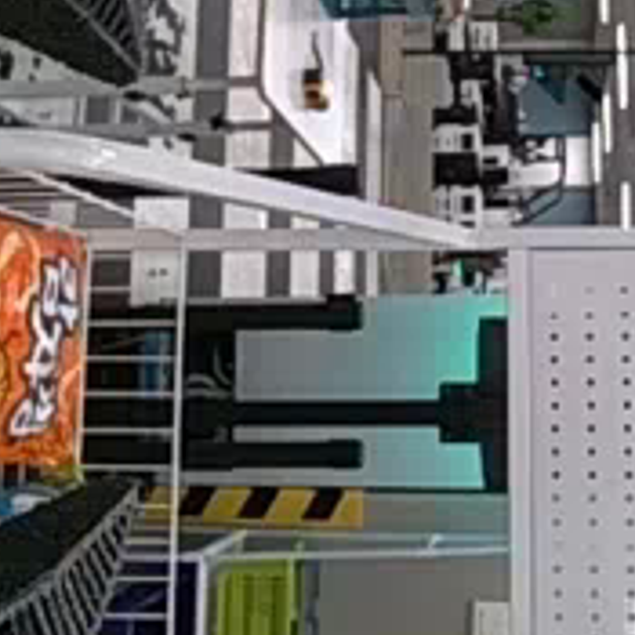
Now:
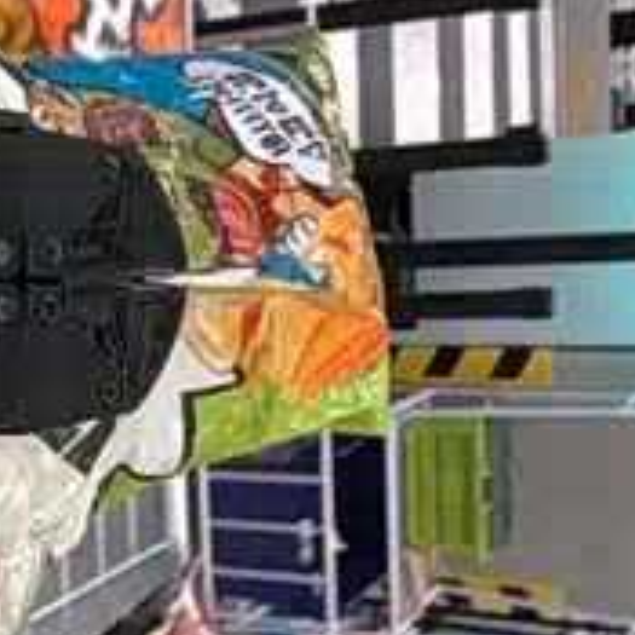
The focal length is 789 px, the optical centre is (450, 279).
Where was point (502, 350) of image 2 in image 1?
[315, 491]
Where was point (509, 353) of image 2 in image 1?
[321, 494]
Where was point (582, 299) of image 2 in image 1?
[387, 452]
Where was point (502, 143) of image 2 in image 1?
[321, 307]
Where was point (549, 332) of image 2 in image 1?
[358, 478]
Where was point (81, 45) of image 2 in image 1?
[29, 367]
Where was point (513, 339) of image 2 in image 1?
[325, 482]
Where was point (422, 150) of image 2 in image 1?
[246, 309]
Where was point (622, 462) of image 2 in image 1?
[422, 599]
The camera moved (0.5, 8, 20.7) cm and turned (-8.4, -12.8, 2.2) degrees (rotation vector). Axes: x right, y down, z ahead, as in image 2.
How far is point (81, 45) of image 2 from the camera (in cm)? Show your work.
Same point in image 1: (29, 367)
Lens distortion: small
With the camera's turn undone = (29, 367) rotated by (8.4, 12.8, -2.2) degrees = (238, 259)
Disparity in y = 259 − 45 = 214 px
Pixels from centre = 259 − 279 = -20 px
Depth = (focal length × move down − pixels from centre × move ahead) / disparity = (789 × 8 − (-20) × 20.7) / 214 = (6312 − (-414)) / 214 = 6726 / 214 = 31.4 cm
